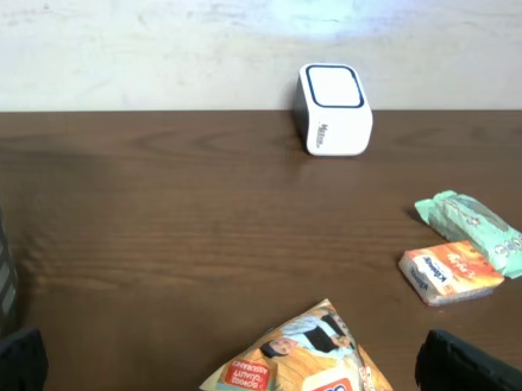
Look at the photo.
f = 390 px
Vertically, in the gripper's view, how far is the packet @ (304, 380) from the jaws' center line? down 12.2 cm
In the approach direction, what's the distance between the fingertips and the teal pouch @ (453, 213)? 29.8 cm
If you want to line up with the packet @ (304, 380), is it a left or a right move? right
Could you tell me how far to the left or right the teal pouch @ (453, 213) is from the fingers? right 23.8 cm
What distance along the pointing axis separates the jaws from the packet @ (304, 380)? 9.5 cm
